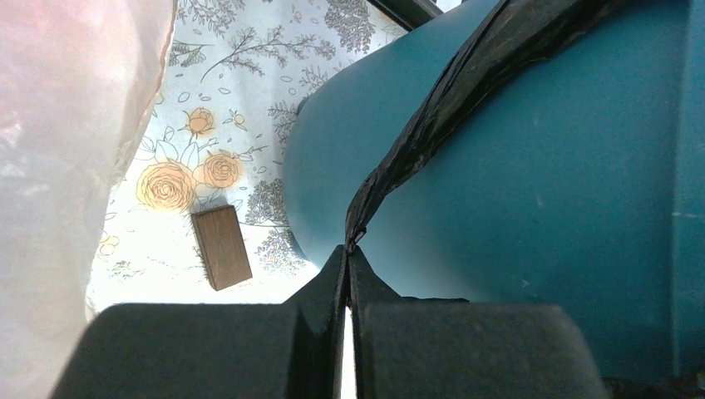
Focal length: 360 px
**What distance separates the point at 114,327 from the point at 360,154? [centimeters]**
14.6

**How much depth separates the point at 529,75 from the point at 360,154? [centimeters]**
7.3

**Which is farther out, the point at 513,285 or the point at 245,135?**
point at 245,135

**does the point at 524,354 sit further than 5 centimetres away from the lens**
No.

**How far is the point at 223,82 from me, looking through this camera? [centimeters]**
27.5

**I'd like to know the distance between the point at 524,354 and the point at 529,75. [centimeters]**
9.0

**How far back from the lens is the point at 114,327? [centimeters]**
3.3

